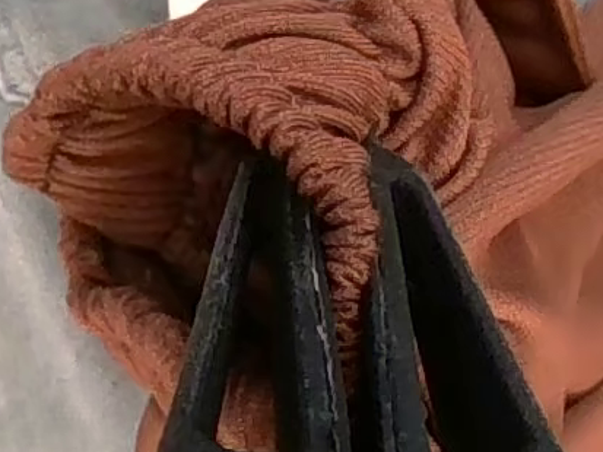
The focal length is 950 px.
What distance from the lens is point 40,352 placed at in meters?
0.345

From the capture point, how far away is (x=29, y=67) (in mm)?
315

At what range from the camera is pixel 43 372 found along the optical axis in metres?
0.347

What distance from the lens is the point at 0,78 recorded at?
1.032 ft

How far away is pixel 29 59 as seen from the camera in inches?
12.40

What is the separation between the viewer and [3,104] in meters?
0.318
